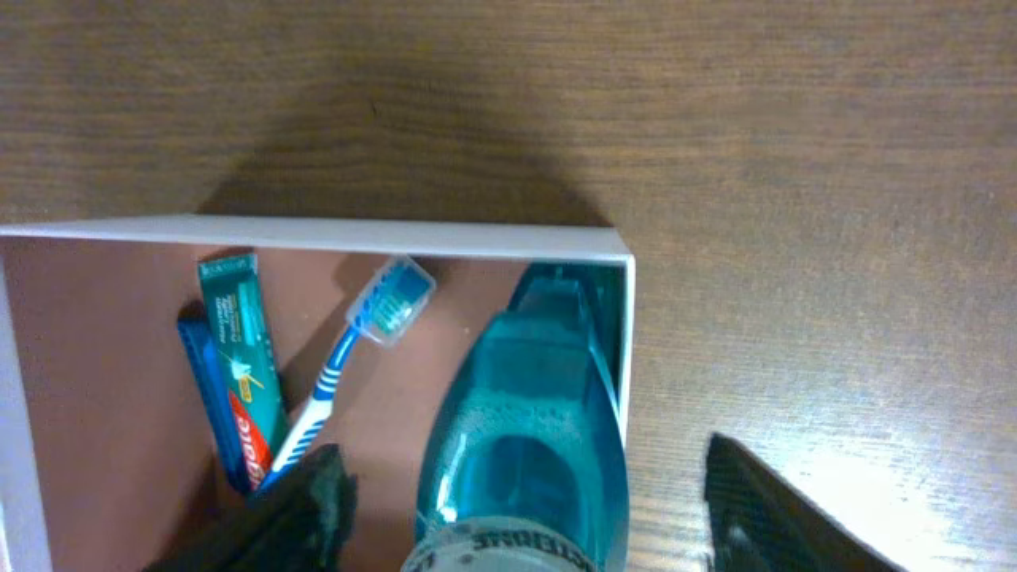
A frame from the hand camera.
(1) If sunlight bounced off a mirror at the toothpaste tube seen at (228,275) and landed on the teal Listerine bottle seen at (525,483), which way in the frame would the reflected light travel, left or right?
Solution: right
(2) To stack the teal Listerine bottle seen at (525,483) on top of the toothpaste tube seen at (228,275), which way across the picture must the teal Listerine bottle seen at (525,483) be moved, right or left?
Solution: left
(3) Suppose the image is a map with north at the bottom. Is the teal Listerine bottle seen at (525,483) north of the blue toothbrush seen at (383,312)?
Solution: yes
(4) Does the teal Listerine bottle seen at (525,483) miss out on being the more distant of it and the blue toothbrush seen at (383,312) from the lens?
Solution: yes
